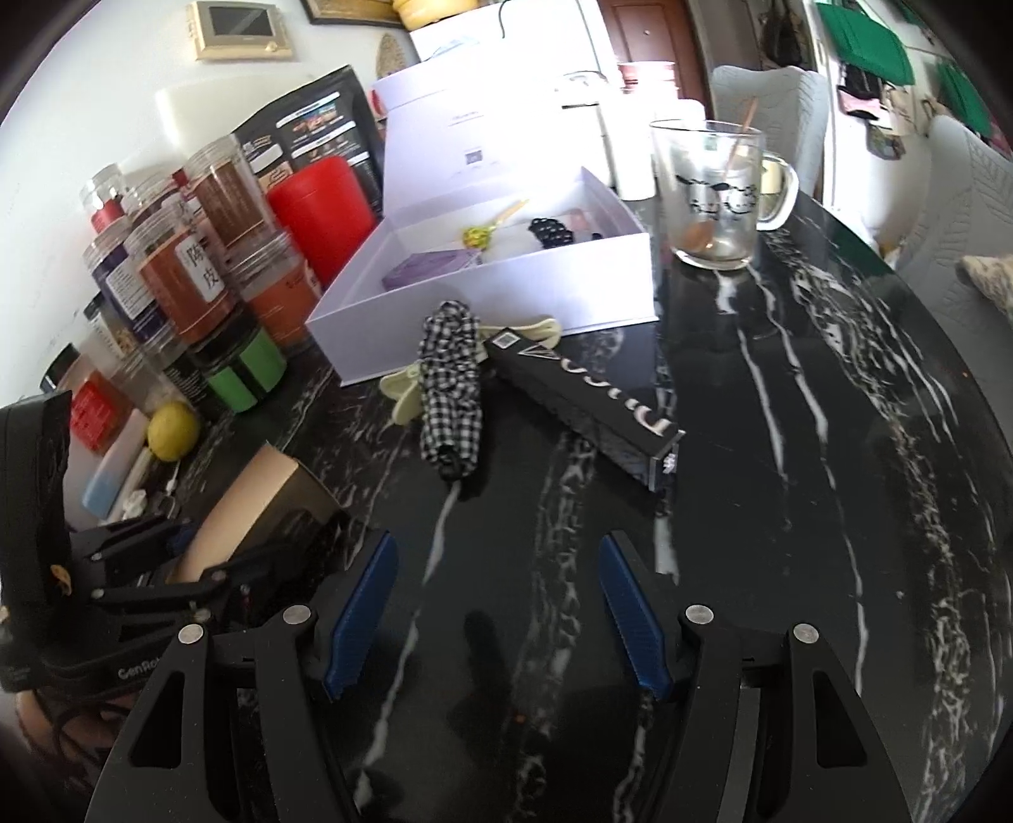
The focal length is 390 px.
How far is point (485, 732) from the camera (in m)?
0.108
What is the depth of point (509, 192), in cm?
35.3
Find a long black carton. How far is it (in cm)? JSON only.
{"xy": [627, 430], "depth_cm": 14.6}
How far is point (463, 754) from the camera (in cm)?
10.4
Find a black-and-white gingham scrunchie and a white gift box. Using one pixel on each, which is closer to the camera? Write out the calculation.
Black-and-white gingham scrunchie: at (448, 367), depth ~ 19.5 cm
White gift box: at (476, 132), depth ~ 35.5 cm
Compare the depths: 19.5 < 35.5
Answer: black-and-white gingham scrunchie
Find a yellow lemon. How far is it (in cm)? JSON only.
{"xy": [174, 430], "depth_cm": 26.7}
